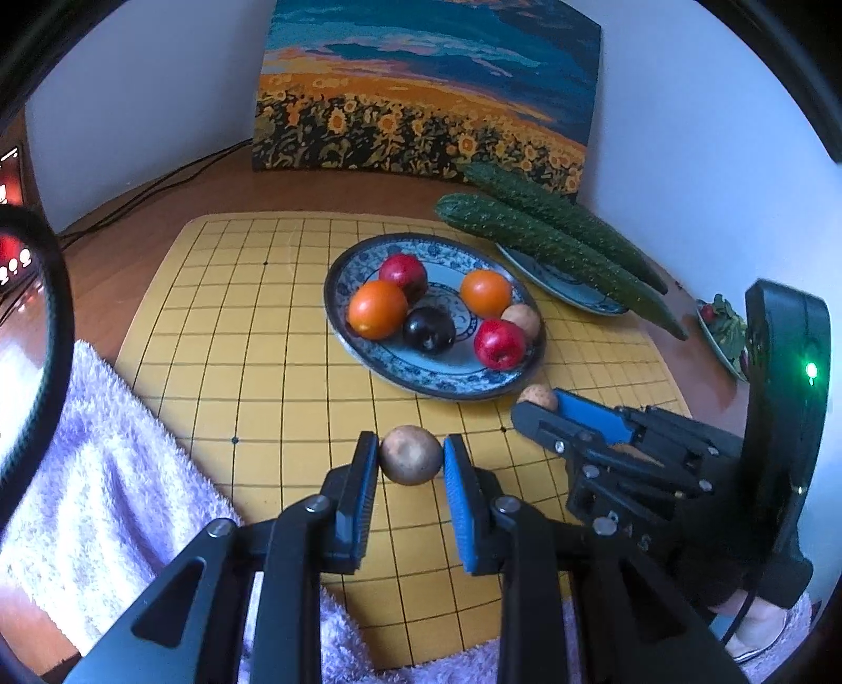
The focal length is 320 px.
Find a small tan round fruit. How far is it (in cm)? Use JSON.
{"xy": [410, 452], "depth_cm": 11.0}
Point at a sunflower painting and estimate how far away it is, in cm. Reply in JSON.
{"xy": [408, 86], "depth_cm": 29.4}
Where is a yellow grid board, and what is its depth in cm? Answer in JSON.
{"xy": [229, 350], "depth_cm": 16.5}
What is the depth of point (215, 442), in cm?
13.2
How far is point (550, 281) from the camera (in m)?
0.272
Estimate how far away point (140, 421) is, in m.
0.116
